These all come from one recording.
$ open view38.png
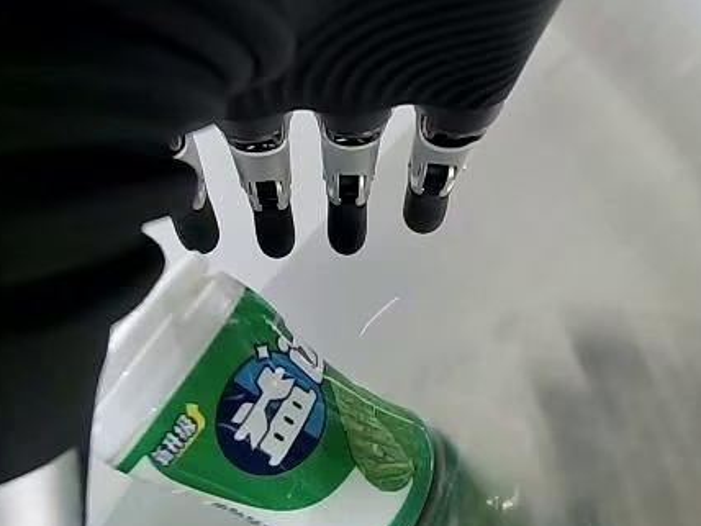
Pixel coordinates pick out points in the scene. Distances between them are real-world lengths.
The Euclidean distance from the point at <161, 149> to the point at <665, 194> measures 22.5 cm.
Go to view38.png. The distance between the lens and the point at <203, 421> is 8.9 cm.
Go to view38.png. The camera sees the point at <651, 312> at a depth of 20.1 cm.
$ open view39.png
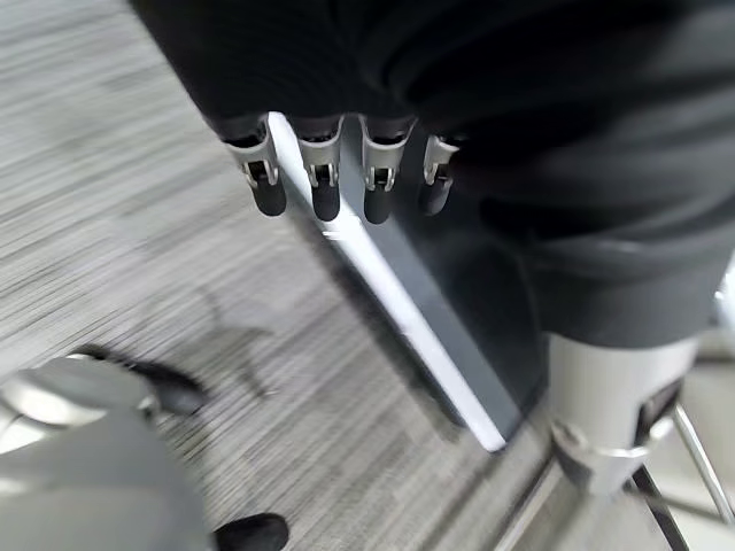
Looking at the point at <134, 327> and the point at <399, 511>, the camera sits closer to the point at <134, 327>.
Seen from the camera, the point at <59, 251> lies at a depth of 51.1 cm.
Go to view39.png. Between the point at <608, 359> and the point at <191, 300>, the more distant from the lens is the point at <191, 300>.
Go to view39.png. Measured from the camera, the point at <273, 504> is 58.0 cm away.
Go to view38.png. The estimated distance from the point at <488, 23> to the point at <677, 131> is 21.3 cm.
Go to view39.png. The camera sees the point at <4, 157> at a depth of 49.7 cm.
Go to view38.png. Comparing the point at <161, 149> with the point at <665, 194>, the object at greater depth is the point at <665, 194>.
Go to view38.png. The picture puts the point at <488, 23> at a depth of 6.8 cm.
